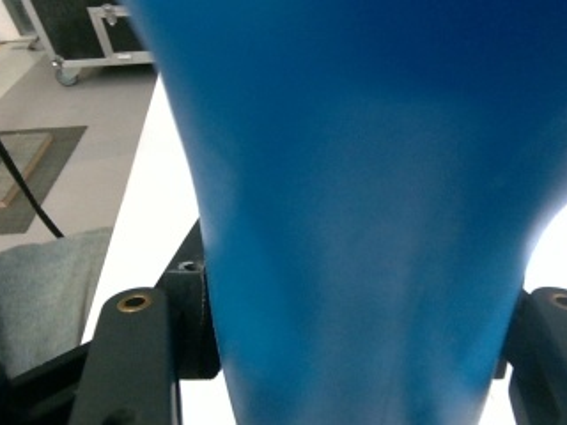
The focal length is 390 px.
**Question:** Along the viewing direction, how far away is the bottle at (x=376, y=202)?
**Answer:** approximately 4.8 cm

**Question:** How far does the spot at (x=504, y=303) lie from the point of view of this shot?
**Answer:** approximately 6.3 cm

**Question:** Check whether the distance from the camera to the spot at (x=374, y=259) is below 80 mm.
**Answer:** yes

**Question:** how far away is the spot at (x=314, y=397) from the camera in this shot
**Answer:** approximately 7.1 cm

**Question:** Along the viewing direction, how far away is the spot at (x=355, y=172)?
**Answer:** approximately 4.5 cm

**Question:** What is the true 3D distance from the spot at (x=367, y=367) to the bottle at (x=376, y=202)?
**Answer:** approximately 3.3 cm

